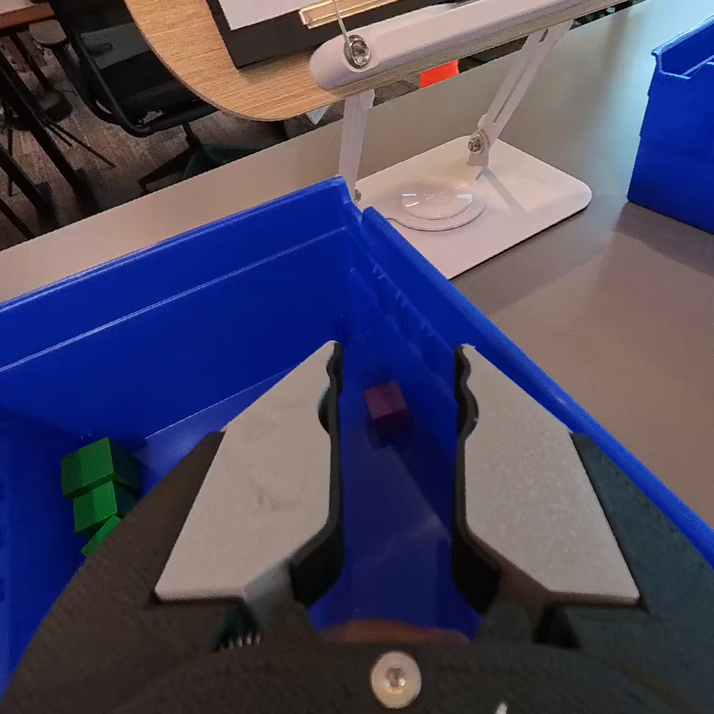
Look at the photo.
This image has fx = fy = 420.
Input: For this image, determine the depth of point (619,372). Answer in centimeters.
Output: 24 centimeters
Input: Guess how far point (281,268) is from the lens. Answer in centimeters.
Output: 24 centimeters
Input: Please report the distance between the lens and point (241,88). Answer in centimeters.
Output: 20 centimeters
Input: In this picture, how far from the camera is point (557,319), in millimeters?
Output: 270 millimeters
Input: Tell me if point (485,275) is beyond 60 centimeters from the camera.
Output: no
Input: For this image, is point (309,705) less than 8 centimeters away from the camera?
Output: yes
